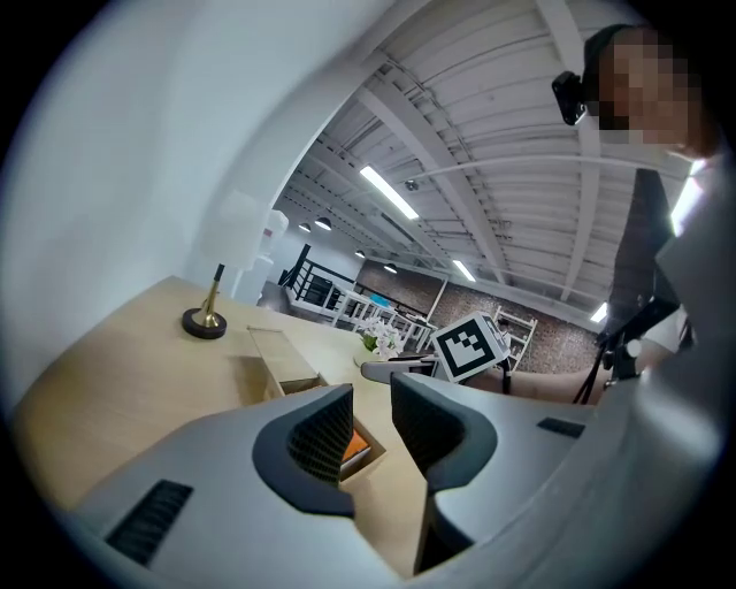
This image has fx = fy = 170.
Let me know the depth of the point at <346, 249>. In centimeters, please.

I'd estimate 484.9cm.

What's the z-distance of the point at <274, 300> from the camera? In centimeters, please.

Maybe 294.8cm.

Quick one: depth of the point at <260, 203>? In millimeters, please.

It's 348mm away.

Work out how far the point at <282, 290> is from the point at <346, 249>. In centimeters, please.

It comes to 211.4cm.

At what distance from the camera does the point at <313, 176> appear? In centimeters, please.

360.6cm, roughly.

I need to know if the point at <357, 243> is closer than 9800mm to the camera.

Yes.

